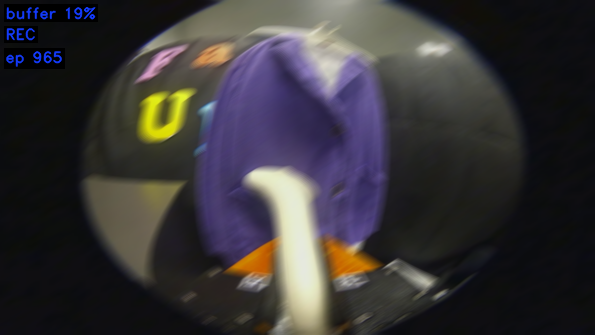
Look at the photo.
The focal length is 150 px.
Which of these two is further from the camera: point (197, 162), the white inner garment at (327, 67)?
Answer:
Point (197, 162) is farther.
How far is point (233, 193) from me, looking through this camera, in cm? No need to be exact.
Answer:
21 cm.
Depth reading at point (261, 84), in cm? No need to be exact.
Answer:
20 cm or so.
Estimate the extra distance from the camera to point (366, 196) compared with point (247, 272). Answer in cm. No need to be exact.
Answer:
Approximately 23 cm.
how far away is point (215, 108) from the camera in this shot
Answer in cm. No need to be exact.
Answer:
Around 20 cm.
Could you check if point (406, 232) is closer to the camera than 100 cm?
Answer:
Yes
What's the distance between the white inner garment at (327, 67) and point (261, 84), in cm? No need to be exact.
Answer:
Approximately 15 cm.
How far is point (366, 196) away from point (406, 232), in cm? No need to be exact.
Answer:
About 52 cm, straight-line.
